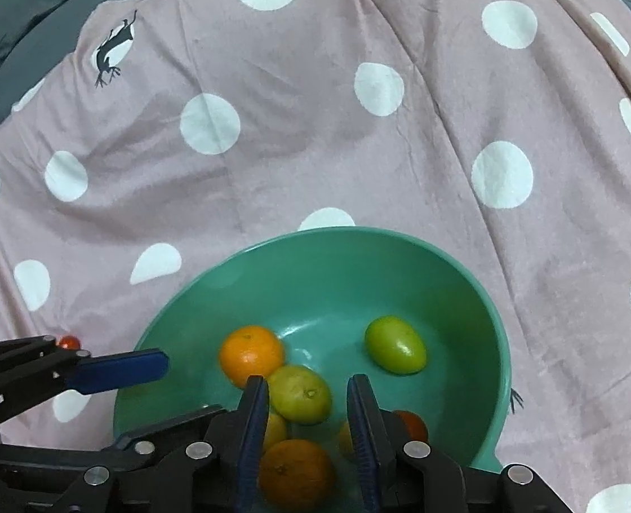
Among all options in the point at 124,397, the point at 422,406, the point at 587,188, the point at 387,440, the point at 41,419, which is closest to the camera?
the point at 387,440

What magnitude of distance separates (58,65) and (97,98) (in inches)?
5.54

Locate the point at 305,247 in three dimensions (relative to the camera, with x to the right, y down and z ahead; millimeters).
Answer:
(-7, -6, 238)

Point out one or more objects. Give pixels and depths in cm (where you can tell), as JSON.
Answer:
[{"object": "green bowl", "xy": [341, 238], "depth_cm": 23.0}, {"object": "yellow-green lemon", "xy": [299, 394], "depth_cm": 19.1}, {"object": "grey sofa", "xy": [31, 4]}, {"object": "mandarin", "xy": [251, 354], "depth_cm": 22.0}]

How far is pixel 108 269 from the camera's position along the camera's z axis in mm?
386

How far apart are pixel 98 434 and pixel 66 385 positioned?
0.527 ft

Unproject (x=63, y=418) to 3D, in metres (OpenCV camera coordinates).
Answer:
(-0.263, 0.159, 0.260)

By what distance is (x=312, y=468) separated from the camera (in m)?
0.149

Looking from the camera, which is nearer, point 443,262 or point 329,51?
point 443,262

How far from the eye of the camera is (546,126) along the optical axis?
0.883 ft

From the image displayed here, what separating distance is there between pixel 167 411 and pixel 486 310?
19.3 centimetres

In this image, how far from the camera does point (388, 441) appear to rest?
0.077 metres

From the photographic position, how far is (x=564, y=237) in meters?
0.250

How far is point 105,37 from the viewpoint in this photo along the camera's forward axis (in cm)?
32.5

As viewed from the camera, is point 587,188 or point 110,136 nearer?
point 587,188

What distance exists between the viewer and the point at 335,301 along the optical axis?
0.821 feet

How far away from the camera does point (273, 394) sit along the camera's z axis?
0.196 metres

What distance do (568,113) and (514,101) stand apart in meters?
0.058
